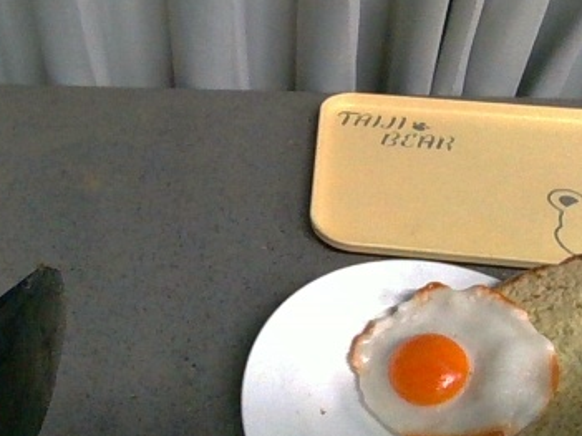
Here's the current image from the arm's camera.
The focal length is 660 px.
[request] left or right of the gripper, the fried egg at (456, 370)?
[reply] Right
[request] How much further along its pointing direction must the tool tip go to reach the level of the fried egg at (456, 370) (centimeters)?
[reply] ~16.7 centimeters
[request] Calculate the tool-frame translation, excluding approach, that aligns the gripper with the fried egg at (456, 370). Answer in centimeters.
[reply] Right 9.2 centimeters, down 20.6 centimeters
